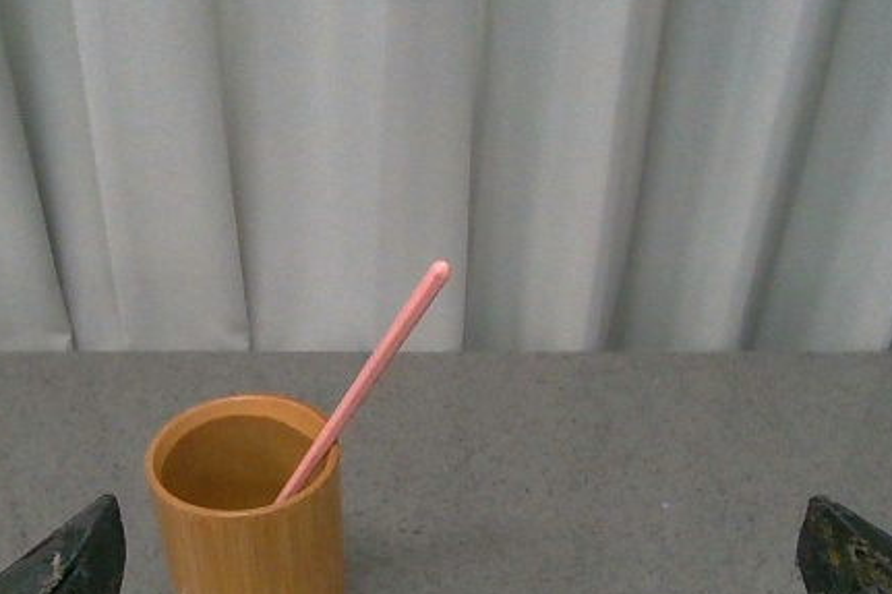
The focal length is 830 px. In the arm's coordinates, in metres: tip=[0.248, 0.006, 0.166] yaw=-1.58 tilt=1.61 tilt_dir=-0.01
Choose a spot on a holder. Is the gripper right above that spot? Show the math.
Holder: pixel (249, 553)
Where the gripper would land: below the image
Gap right in the image ≈ -0.064 m
Gap up in the image ≈ 0.169 m
Image right, in the arm's axes = (cos(yaw), sin(yaw)) = (cos(-1.58), sin(-1.58)) = (-0.009, -1.000)
Image up, in the arm's axes = (-sin(yaw), cos(yaw)) = (1.000, -0.009)
Move = gap right × image right + gap up × image up = -0.064 × (-0.009, -1.000) + 0.169 × (1.000, -0.009) = (0.170, 0.062) m
Target = tip + move = (0.248, 0.006) + (0.170, 0.062) = (0.418, 0.068) m
Distance to move = √(0.170² + 0.062²) = 0.181 m
Lined up (within 0.02 m)? 0.181 ≥ 0.02, so no
